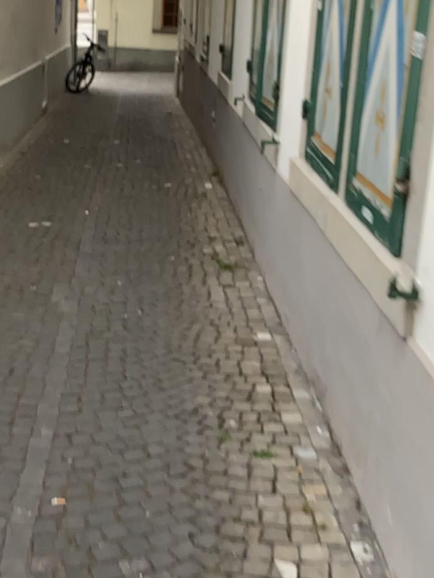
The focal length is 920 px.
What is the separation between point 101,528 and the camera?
106 inches

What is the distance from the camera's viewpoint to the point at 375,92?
287 centimetres

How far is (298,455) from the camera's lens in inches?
124

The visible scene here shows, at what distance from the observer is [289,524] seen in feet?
9.00

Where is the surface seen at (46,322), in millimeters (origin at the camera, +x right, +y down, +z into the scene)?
(-814, 164, 4357)

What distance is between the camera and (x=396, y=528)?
97.1 inches

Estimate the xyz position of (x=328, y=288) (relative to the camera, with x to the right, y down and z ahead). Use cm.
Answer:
(41, 0, 342)

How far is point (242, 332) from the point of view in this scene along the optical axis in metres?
4.37

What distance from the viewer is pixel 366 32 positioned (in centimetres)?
301

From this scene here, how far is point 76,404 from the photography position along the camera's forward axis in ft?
11.5

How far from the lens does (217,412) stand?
3.48 meters

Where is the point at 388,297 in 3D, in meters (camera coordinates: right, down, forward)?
(0.47, 0.02, 2.57)
